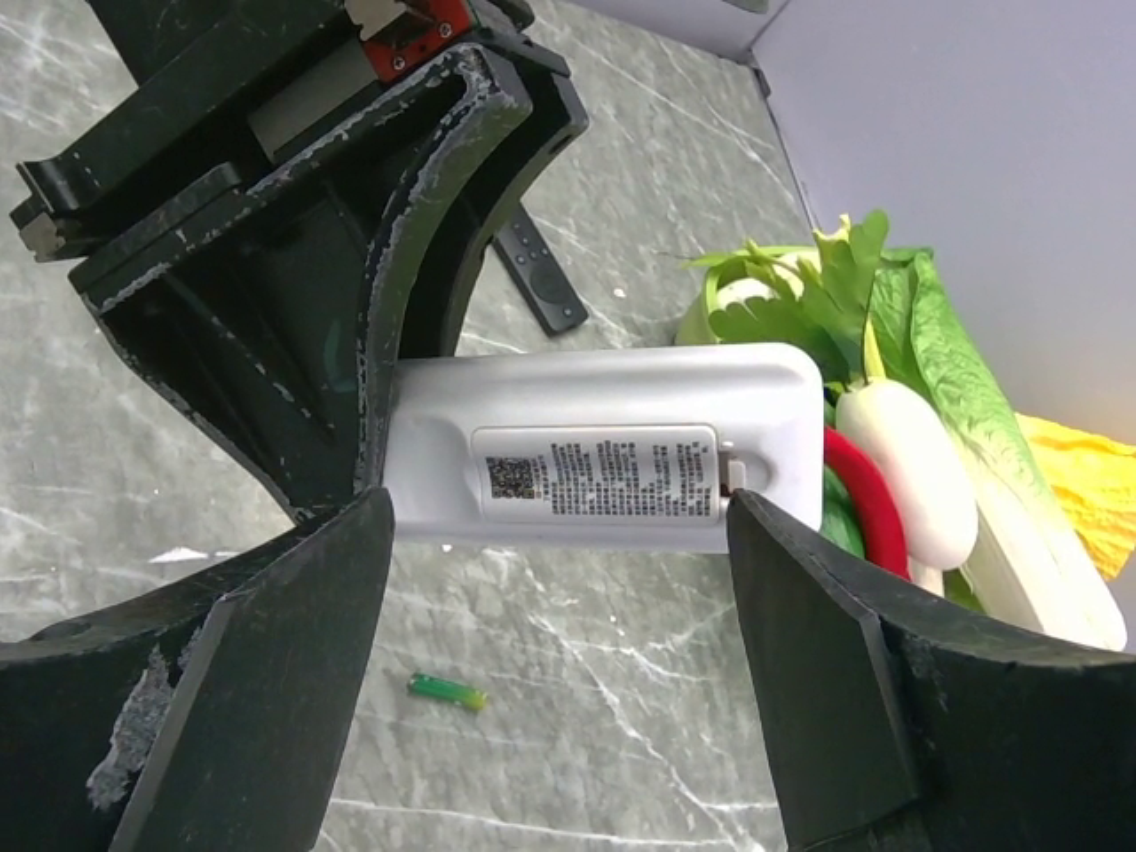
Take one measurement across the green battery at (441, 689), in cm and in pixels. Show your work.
Real size: about 4.5 cm
Opposite edges: (409, 681), (486, 702)
Size in the image = sqrt((486 - 409)^2 + (702 - 681)^2) = 80 px
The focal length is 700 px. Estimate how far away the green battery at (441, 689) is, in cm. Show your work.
Distance = focal length * real size / size in the image = 700 * 4.5 / 80 = 39.4 cm
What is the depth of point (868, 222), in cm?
40.9
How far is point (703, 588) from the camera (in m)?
0.502
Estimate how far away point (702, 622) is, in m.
0.490
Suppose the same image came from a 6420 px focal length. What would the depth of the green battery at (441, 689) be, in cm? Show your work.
Distance = focal length * real size / size in the image = 6420 * 4.5 / 80 = 361.1 cm
